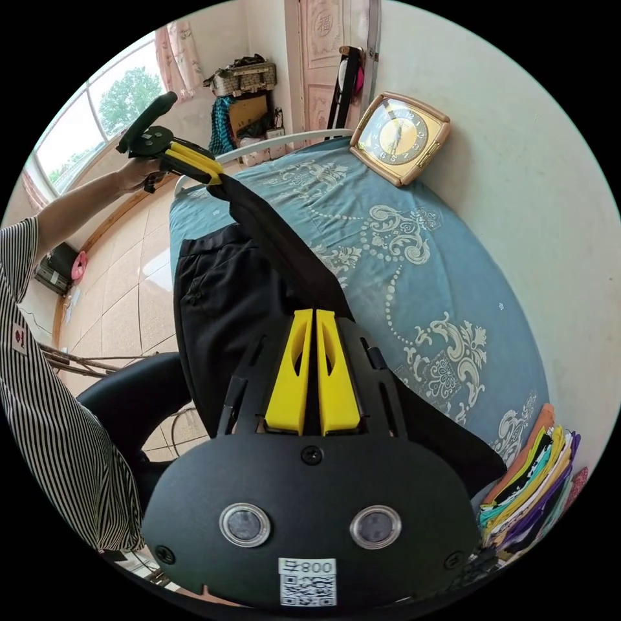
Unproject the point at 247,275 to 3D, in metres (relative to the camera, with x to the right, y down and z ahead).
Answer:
(-0.136, -0.083, 0.354)

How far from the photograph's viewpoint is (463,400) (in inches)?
11.05

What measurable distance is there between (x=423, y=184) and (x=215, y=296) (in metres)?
0.764

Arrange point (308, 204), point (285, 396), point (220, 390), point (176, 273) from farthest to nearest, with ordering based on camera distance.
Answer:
point (308, 204)
point (176, 273)
point (220, 390)
point (285, 396)

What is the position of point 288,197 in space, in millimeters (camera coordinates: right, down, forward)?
(-73, -342, 456)

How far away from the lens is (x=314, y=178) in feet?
1.594

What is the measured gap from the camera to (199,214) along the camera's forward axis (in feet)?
1.460

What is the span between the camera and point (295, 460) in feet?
0.140

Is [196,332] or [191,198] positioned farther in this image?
[191,198]

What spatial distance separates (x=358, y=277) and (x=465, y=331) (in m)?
0.281

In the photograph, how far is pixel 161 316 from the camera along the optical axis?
88.0 cm

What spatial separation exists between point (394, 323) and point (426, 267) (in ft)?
0.579

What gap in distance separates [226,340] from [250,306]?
0.080 m

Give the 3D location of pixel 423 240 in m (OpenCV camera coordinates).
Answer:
(0.290, -0.198, 0.402)

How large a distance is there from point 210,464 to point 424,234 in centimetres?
56.5

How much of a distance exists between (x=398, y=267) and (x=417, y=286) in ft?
0.198

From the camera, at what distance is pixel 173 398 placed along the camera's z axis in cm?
28.4

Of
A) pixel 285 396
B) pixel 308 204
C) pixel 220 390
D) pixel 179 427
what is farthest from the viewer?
pixel 179 427

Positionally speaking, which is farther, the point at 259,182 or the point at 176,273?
the point at 259,182

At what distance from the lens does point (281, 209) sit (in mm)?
441

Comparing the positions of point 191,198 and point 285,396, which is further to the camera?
point 191,198

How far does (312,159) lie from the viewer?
52.7 cm

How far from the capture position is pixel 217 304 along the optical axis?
0.340 m
